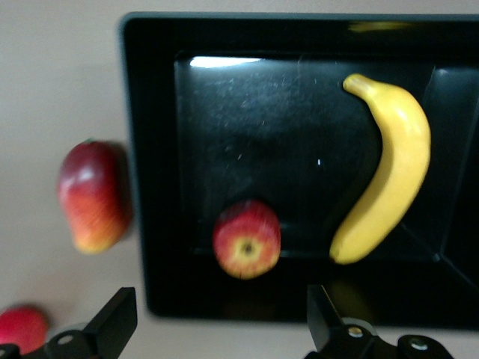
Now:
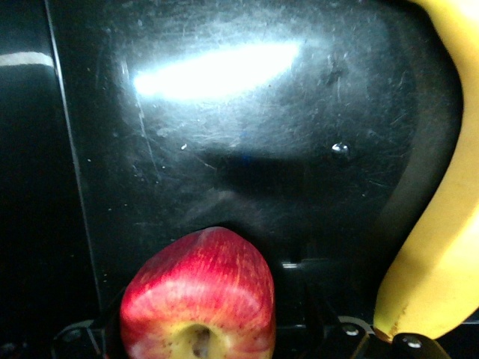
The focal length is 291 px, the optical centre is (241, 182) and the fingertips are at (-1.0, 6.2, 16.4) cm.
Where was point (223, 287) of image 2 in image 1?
[259, 224]
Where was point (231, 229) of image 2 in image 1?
[259, 200]
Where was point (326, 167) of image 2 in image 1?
[312, 173]
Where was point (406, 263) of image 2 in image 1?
[346, 222]
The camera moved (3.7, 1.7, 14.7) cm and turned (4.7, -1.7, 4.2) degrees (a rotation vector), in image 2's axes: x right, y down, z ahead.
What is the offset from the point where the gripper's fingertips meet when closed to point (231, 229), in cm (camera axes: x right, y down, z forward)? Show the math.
Same point in image 1: (259, 200)
Lens distortion: small
Without the rotation = (259, 200) rotated by (-4.7, 1.7, -4.2) degrees = (270, 222)
Shift in x = 270 − 231 = 39 px
Pixels from centre = 270 − 241 = 29 px
Depth = (focal length × move right − pixels from centre × move ahead) ÷ shift = (291 × 3.7 − 29 × 14.7) ÷ 39 = (1076.7 − 426.3) ÷ 39 = 650.4 ÷ 39 = 16.7 cm
Right of the camera = (x − centre x) × depth ÷ focal length = (231 − 241) × 16.7 ÷ 291 = -0.6 cm
Down from the camera = (y − centre y) × depth ÷ focal length = (229 − 182) × 16.7 ÷ 291 = 2.7 cm
From the fingertips = (right, down, depth) − fingertips = (-0.6, 2.7, 16.7) − (-1.0, 6.2, 16.4) = (0.4, -3.5, 0.3) cm
If I closed now, would that point be between the fingertips? no
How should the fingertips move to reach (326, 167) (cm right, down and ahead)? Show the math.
Same point in image 1: (312, 173)
Lens distortion: small
Without the rotation = (312, 173) rotated by (-4.7, 1.7, -4.2) degrees = (321, 191)
Shift in y = 191 − 167 = 24 px
Pixels from centre = 191 − 182 = 9 px
Depth = (focal length × move down − pixels from centre × move ahead) ÷ shift = (291 × 1.7 − 9 × 14.7) ÷ 24 = (494.7 − 132.3) ÷ 24 = 362.4 ÷ 24 = 15.1 cm
Right of the camera = (x − centre x) × depth ÷ focal length = (326 − 241) × 15.1 ÷ 291 = 4.4 cm
Down from the camera = (y − centre y) × depth ÷ focal length = (167 − 182) × 15.1 ÷ 291 = -0.8 cm
From the fingertips = (right, down, depth) − fingertips = (4.4, -0.8, 15.1) − (-1.0, 6.2, 16.4) = (5.4, -7.0, -1.3) cm
If I closed now, would that point be between the fingertips? no
